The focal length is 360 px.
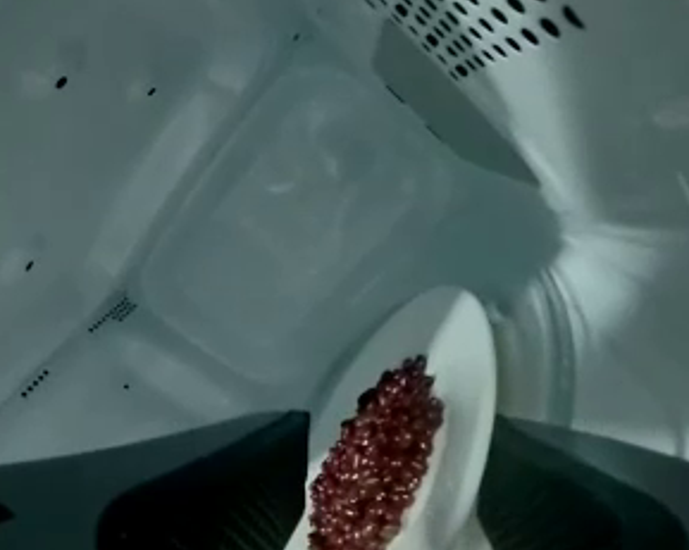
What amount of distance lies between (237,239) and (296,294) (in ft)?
0.220

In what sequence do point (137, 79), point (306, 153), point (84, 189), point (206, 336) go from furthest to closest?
point (206, 336) → point (306, 153) → point (84, 189) → point (137, 79)

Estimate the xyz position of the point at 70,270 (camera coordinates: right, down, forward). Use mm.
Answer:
(-184, 0, 217)

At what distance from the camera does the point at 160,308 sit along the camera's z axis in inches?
12.58

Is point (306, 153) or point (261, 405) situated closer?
point (306, 153)

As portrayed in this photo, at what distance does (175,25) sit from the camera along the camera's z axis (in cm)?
14.0

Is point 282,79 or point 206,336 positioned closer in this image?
point 282,79

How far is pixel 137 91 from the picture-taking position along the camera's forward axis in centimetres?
15.8

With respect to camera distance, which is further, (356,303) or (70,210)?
(356,303)

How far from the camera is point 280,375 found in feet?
1.072

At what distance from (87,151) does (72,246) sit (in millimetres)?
75

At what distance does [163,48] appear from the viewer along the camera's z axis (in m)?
0.147

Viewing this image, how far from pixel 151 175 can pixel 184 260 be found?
9.6cm

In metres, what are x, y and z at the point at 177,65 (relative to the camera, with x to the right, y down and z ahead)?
(-0.089, -0.106, 0.164)

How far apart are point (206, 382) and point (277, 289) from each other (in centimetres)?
11.4

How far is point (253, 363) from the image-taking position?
0.331 metres

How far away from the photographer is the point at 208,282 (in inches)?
12.12

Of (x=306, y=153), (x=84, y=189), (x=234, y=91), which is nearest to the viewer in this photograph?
(x=84, y=189)

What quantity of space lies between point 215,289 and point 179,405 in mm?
107

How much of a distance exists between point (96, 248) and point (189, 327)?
11.9 cm

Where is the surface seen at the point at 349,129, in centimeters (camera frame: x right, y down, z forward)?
(0.2, -10.9, 25.7)

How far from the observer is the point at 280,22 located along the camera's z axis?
0.183 m

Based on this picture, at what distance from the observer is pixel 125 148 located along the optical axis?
18.4 centimetres
